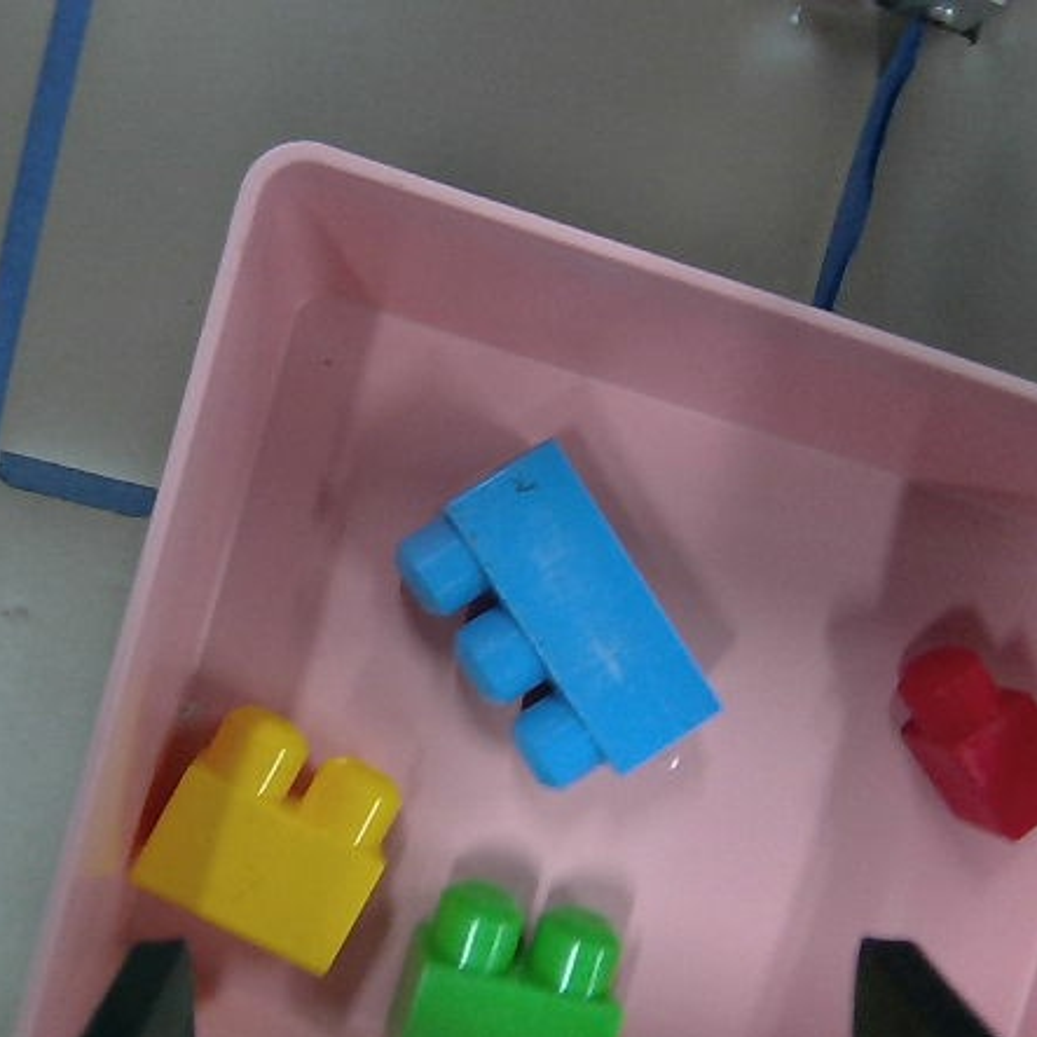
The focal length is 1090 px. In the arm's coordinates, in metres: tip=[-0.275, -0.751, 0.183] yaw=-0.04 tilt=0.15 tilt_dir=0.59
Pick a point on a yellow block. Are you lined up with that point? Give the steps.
Yellow block: at (277, 867)
Where the gripper would land: (421, 735)
Error right in the image ≈ -0.045 m
Error up in the image ≈ -0.031 m
Image right, in the arm's axes = (cos(yaw), sin(yaw)) = (cos(-0.04), sin(-0.04)) = (0.999, -0.040)
Image up, in the arm's axes = (-sin(yaw), cos(yaw)) = (0.040, 0.999)
Move = error right × image right + error up × image up = -0.045 × (0.999, -0.040) + (-0.031) × (0.040, 0.999) = (-0.046, -0.029) m
Target = tip + move = (-0.275, -0.751) + (-0.046, -0.029) = (-0.321, -0.780) m
Distance to move = √((-0.046)² + (-0.029)²) = 0.054 m
Lined up (within 0.02 m)? 0.054 ≥ 0.02, so no
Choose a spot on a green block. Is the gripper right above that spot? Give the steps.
Green block: at (499, 1024)
Where the gripper would land: (421, 735)
Error right in the image ≈ 0.018 m
Error up in the image ≈ -0.080 m
Image right, in the arm's axes = (cos(yaw), sin(yaw)) = (cos(-0.04), sin(-0.04)) = (0.999, -0.040)
Image up, in the arm's axes = (-sin(yaw), cos(yaw)) = (0.040, 0.999)
Move = error right × image right + error up × image up = 0.018 × (0.999, -0.040) + (-0.080) × (0.040, 0.999) = (0.015, -0.081) m
Target = tip + move = (-0.275, -0.751) + (0.015, -0.081) = (-0.260, -0.832) m
Distance to move = √(0.015² + (-0.081)²) = 0.082 m
Lined up (within 0.02 m)? 0.082 ≥ 0.02, so no
